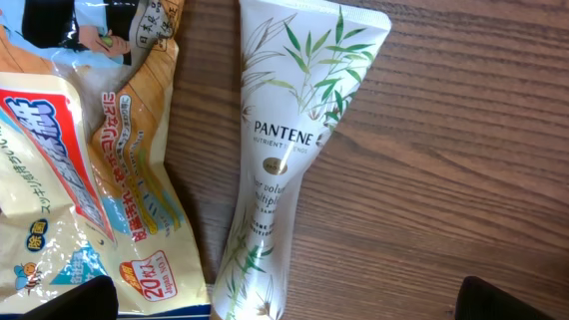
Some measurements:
Hit the packet at (67, 61) from its right side, as seen in the image: would it move toward the picture's middle?
no
Which way in the image would the packet at (67, 61) need to slide to cover the tube at (311, 39), left or right?
right
